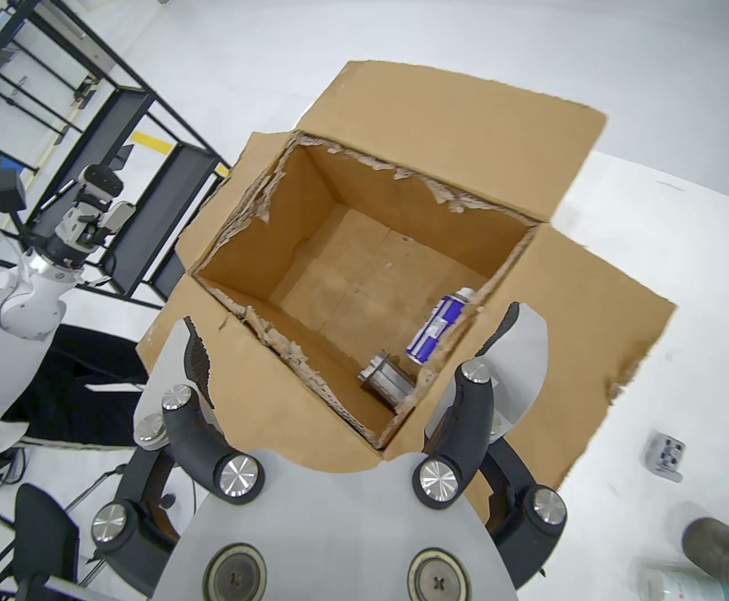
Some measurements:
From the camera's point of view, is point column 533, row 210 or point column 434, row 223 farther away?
Of the two, point column 434, row 223 and point column 533, row 210, the farther is point column 434, row 223.
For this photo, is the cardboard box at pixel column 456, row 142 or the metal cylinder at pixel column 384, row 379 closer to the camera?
Of the cardboard box at pixel column 456, row 142 and the metal cylinder at pixel column 384, row 379, the camera is closer to the cardboard box.
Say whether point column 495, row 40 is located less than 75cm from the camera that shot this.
no
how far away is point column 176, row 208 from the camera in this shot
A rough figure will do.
As far as I can tell, point column 176, row 208 is 122cm from the camera.
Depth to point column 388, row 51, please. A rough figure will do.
The image puts point column 388, row 51 at a depth of 152cm.
